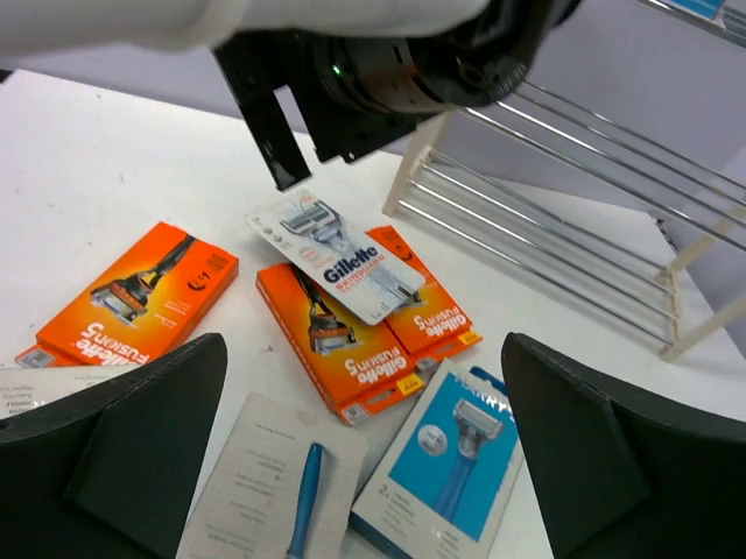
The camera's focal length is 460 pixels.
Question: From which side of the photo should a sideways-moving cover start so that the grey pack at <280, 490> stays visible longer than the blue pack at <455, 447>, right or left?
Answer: right

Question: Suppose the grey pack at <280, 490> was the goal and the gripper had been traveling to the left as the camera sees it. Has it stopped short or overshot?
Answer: stopped short

